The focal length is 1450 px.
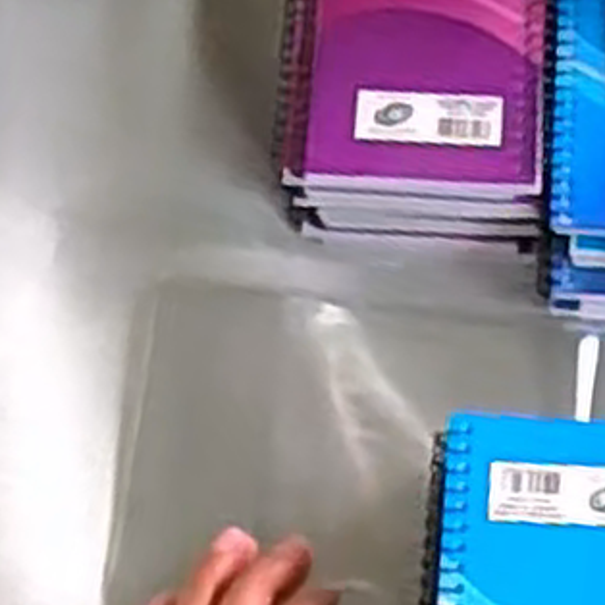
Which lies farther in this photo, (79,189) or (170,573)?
(79,189)

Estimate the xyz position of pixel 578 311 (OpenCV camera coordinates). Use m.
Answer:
(0.098, 0.003, 0.512)

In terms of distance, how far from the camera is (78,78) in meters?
0.595

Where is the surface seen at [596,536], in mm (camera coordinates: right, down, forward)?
(91, 73, 443)

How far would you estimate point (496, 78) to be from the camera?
52.1cm

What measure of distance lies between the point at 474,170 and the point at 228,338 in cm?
10.9

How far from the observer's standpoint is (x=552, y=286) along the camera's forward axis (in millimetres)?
513

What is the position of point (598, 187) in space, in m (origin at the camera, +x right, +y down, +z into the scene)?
(0.104, -0.041, 0.510)

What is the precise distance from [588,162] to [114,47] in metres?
0.202

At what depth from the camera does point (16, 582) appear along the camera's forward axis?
1.664 ft

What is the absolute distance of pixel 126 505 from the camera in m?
0.517

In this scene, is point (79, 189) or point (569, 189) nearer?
point (569, 189)

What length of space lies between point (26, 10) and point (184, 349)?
17.1cm

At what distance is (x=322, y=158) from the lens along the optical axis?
0.518m

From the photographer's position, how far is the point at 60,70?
599 mm

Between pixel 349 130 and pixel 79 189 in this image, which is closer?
pixel 349 130

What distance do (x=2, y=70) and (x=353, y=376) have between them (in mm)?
197

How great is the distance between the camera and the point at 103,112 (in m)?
0.588

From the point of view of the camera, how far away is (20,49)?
607 mm

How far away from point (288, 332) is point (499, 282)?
0.081 meters

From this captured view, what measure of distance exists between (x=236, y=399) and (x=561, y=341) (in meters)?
0.120
